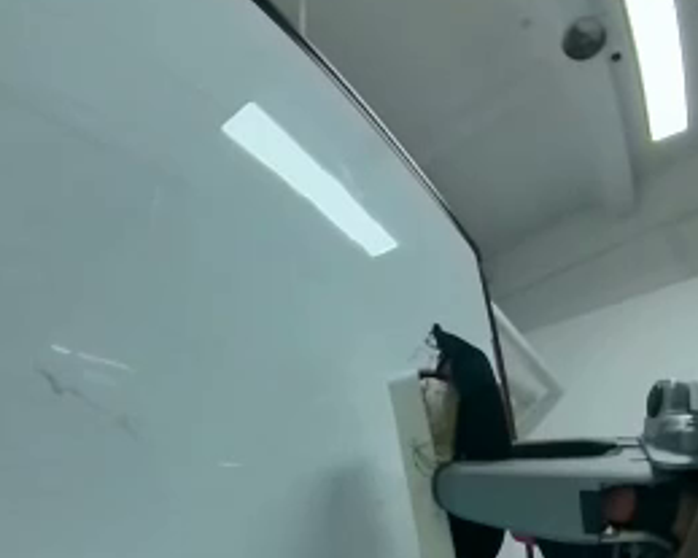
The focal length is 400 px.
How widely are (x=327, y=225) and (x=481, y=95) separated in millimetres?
2297

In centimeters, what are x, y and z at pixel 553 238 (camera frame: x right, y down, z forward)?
(162.4, -37.6, 311.0)

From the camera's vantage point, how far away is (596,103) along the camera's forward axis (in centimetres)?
212.3

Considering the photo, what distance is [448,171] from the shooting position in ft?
8.575

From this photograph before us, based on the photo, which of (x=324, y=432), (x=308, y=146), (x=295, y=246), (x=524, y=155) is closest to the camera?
(x=324, y=432)

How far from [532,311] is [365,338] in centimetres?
303.1

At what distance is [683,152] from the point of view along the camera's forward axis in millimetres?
2514

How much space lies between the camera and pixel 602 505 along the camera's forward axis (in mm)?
128

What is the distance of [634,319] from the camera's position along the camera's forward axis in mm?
2415

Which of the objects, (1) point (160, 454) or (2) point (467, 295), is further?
(2) point (467, 295)

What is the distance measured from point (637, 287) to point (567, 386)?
880 mm

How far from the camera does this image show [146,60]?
0.197m

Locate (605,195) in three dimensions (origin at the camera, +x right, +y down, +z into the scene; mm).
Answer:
(1792, -668, 2667)

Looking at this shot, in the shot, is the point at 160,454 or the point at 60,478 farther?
the point at 160,454

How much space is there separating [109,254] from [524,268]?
11.085 feet

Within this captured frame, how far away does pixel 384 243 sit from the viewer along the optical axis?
1.159ft

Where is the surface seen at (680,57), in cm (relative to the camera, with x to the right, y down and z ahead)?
(133.8, -101.0, 138.9)

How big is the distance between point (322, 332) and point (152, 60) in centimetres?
17.2

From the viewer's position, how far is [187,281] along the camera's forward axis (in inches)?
6.55

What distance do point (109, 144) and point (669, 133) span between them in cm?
235.3

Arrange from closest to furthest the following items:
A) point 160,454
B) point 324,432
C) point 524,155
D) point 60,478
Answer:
point 60,478, point 160,454, point 324,432, point 524,155

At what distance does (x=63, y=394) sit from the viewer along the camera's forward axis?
10.7 cm

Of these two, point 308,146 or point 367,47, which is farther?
point 367,47
